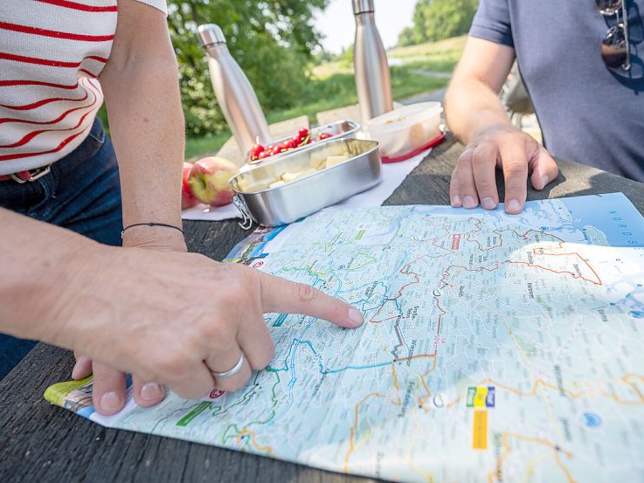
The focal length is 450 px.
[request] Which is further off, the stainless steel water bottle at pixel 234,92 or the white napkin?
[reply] stainless steel water bottle
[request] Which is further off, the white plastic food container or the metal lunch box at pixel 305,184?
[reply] white plastic food container
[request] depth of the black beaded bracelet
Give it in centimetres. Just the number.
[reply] 41
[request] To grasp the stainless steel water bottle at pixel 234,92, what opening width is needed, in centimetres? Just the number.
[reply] 6
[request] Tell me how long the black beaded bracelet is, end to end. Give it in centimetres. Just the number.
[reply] 6
